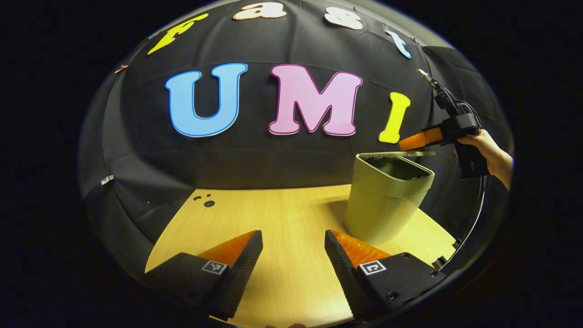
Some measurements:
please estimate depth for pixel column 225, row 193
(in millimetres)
634 mm

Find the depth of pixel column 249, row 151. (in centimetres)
53.3 cm

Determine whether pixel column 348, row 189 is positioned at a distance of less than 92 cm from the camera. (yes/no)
Yes

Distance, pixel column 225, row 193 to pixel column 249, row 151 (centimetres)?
27.8 cm

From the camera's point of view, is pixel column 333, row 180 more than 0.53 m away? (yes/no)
Yes

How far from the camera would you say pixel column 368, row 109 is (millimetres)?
503 mm

